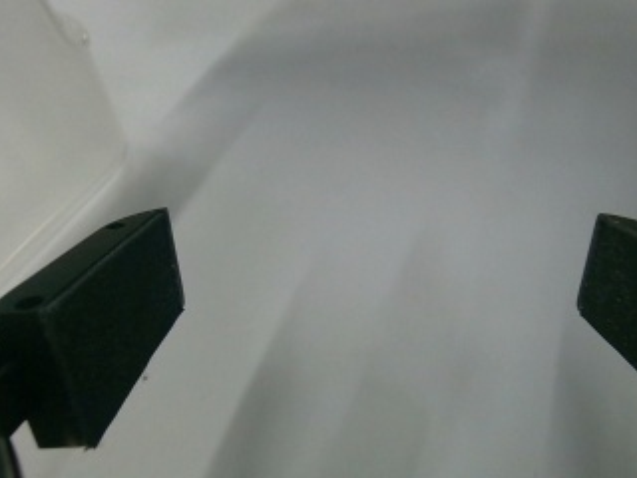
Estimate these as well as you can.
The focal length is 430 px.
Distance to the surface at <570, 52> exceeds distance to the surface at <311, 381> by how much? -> 8.2 cm
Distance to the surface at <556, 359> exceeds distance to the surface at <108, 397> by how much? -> 6.4 cm
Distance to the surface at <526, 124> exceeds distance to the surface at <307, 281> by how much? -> 3.7 cm
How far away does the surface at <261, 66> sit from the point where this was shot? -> 22.4 cm
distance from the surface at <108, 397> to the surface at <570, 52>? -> 25.5 cm
